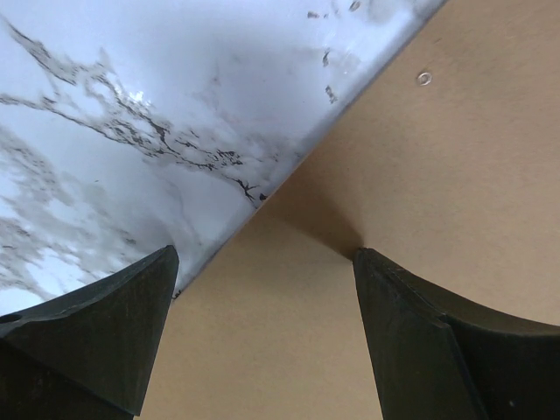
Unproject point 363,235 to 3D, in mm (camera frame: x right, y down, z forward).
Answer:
(36, 10, 152)

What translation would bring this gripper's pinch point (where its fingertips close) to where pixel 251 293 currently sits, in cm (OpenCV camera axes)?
(-0.8, 2.0, 1.6)

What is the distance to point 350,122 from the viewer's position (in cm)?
12.7

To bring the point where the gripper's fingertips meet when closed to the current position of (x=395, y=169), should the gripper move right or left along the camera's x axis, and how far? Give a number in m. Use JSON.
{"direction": "right", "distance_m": 0.052}

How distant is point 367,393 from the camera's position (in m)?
0.209

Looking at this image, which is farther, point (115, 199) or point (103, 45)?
point (115, 199)

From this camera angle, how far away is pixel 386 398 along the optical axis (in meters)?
0.109

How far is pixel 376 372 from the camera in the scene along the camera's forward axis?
0.118 meters

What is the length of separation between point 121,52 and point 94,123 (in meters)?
0.028

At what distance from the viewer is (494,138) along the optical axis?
0.133 metres

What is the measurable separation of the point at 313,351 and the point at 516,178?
0.425 feet

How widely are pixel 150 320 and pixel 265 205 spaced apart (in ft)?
0.201

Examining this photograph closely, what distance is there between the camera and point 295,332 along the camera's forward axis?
0.591 ft

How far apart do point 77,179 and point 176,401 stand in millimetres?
145

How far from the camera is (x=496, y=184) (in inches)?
5.61

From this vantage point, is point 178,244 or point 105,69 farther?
point 178,244

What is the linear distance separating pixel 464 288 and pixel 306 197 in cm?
9.6

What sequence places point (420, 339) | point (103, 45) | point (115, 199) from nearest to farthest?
point (420, 339), point (103, 45), point (115, 199)

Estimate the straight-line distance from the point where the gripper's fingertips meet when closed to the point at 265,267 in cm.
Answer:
1.1

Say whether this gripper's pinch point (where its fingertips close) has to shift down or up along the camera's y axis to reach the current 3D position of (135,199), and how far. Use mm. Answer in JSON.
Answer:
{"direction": "up", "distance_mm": 25}

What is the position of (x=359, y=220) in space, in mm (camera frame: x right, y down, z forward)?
(33, 3, 148)

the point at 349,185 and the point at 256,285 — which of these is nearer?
the point at 349,185

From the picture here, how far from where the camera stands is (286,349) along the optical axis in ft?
0.610

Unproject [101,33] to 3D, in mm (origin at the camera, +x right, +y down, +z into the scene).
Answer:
(-58, -58, 110)

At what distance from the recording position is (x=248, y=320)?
0.174m

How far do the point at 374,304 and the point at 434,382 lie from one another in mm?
45

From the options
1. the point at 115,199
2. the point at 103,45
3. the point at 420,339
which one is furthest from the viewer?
the point at 115,199
